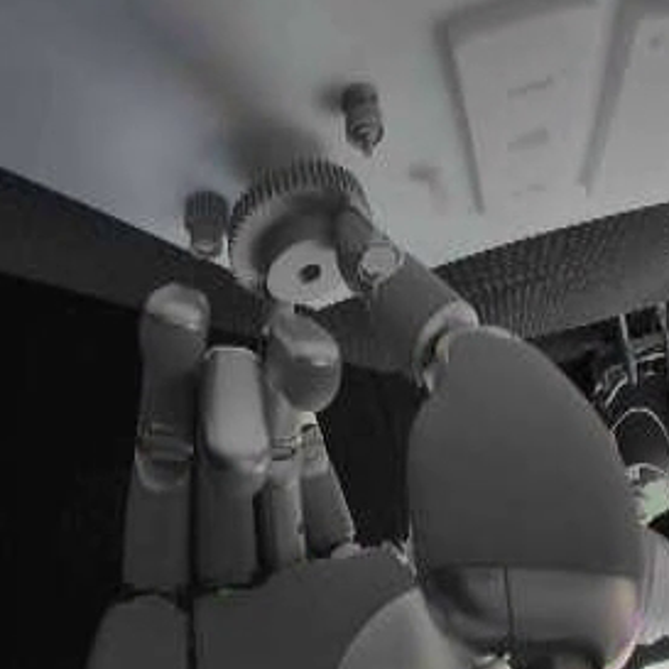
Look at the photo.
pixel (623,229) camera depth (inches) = 8.3
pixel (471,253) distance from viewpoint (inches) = 9.5
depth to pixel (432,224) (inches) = 7.9
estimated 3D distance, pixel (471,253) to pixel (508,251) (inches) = 1.4
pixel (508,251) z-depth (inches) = 9.7
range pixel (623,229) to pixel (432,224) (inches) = 7.2
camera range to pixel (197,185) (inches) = 5.7
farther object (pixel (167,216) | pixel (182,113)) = pixel (167,216)
